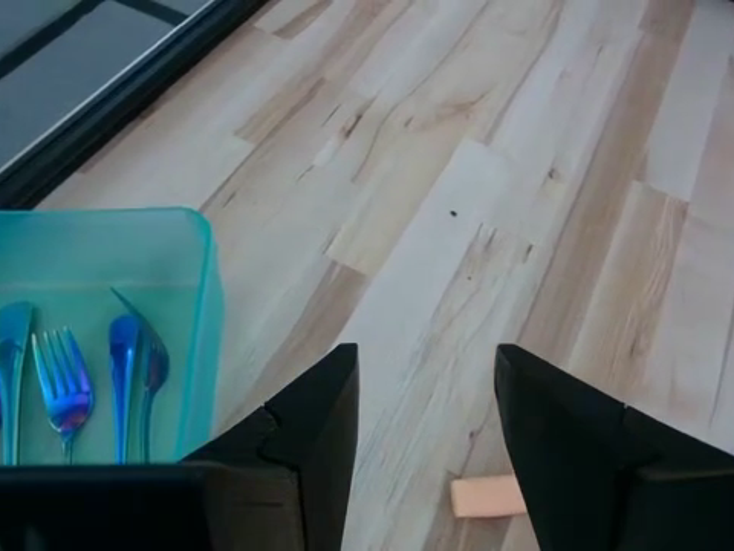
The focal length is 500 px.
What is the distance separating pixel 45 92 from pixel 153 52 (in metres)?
1.529

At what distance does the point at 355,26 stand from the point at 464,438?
1.215ft

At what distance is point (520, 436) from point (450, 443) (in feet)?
0.648

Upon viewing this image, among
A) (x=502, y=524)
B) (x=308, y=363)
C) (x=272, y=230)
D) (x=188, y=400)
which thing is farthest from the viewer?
(x=272, y=230)

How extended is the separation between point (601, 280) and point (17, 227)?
35.6cm

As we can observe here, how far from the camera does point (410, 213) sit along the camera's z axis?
35.2 cm

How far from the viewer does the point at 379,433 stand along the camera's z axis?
0.277 meters

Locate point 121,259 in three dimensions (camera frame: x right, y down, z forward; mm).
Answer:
(-147, -9, 300)

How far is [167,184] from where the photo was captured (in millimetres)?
359

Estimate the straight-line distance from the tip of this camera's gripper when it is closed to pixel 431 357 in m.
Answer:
0.195

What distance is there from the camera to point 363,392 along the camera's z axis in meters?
0.288

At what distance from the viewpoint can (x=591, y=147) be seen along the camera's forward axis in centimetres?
38.9

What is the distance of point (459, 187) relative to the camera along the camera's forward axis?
36.6cm

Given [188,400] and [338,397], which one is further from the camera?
[188,400]

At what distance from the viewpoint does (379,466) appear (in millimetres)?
269

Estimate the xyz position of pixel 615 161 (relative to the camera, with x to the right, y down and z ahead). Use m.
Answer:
(0.196, -0.090, 0.384)

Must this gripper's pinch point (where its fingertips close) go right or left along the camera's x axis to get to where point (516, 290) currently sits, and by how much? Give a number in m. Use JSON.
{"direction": "right", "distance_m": 0.085}

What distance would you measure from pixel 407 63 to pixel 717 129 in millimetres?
269

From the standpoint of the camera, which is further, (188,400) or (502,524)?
(502,524)

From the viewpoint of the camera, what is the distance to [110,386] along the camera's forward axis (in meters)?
0.283

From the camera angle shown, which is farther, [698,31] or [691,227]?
[698,31]

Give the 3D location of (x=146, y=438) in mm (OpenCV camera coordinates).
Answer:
(-119, 88, 268)

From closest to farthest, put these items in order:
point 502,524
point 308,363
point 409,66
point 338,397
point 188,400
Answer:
point 338,397 → point 188,400 → point 502,524 → point 308,363 → point 409,66

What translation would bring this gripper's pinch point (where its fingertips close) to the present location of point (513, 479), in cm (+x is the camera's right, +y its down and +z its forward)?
(6.6, 9.1, 15.5)

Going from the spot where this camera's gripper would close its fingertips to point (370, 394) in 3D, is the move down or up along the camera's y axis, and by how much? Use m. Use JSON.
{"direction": "down", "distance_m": 0.049}

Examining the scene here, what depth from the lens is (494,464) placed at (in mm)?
271

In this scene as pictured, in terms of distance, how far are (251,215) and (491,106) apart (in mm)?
217
